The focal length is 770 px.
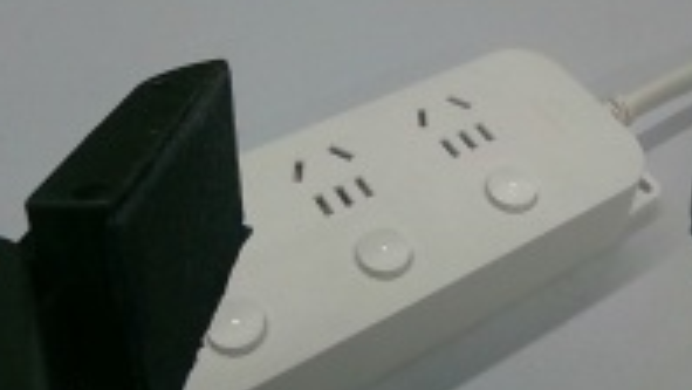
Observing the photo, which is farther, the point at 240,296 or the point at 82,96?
the point at 82,96

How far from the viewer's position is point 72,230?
0.250 ft

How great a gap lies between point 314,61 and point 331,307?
132 mm

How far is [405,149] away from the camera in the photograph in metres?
0.226

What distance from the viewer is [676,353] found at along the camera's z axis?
0.217m

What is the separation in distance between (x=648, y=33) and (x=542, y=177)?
128 mm

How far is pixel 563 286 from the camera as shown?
0.232m

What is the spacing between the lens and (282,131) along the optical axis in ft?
0.903

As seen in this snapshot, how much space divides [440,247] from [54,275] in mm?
137

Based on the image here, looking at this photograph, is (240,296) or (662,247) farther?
(662,247)

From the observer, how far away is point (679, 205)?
0.818 feet

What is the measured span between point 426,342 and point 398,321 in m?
0.022

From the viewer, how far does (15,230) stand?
0.251m

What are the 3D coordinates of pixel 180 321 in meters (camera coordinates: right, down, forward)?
(-0.019, 0.014, 0.090)

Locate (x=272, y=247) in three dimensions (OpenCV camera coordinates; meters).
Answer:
(-0.019, 0.014, 0.206)

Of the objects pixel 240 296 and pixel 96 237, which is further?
pixel 240 296

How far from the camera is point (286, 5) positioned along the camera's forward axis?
32.2 cm

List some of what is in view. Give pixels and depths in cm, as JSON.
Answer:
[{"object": "strip", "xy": [412, 237], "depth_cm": 20.6}]
